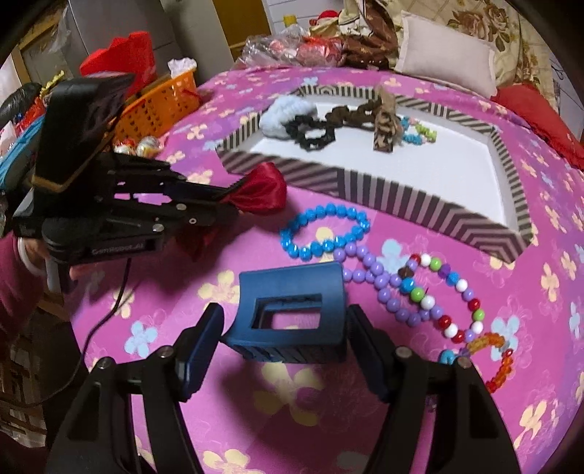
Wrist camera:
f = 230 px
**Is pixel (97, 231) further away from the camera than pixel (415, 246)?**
no

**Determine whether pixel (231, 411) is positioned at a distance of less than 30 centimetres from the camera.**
yes

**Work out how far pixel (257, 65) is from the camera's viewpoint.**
63.0 centimetres

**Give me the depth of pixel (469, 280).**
12.5 centimetres

